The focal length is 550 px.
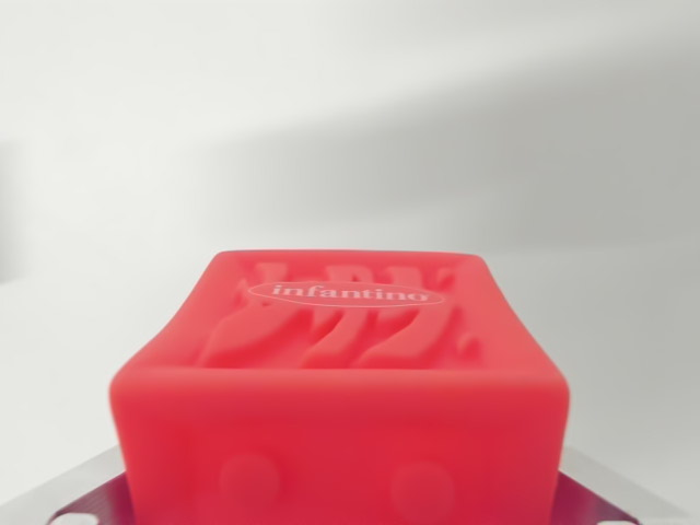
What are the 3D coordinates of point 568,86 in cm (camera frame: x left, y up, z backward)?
(-8.0, 6.8, -21.4)

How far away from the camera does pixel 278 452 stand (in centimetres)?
7.1

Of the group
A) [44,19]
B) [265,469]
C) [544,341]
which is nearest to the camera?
[265,469]

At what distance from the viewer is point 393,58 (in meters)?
0.211

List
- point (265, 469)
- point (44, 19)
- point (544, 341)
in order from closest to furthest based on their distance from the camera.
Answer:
point (265, 469) < point (44, 19) < point (544, 341)

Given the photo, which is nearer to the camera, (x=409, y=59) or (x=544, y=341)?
(x=409, y=59)

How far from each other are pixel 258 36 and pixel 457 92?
0.257 ft

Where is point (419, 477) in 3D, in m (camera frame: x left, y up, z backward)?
(-0.008, -0.028, -0.073)

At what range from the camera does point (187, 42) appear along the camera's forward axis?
0.209 metres

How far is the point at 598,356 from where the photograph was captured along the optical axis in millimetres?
246

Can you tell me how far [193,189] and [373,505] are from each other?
0.177 m

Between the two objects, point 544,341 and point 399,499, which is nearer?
point 399,499

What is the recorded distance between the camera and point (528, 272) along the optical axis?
0.770 feet

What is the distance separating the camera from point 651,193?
22.5 cm

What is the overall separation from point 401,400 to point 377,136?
0.537 ft

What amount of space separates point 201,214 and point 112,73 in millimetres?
62

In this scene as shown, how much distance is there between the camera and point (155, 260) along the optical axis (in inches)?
9.20

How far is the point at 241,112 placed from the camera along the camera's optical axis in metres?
0.216

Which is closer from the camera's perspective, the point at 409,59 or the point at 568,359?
the point at 409,59

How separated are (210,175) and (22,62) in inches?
3.16

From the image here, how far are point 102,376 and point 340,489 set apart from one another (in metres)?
0.210

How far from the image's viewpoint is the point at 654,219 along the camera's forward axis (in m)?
0.228

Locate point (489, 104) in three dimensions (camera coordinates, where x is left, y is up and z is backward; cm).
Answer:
(-5.1, 6.2, -21.5)
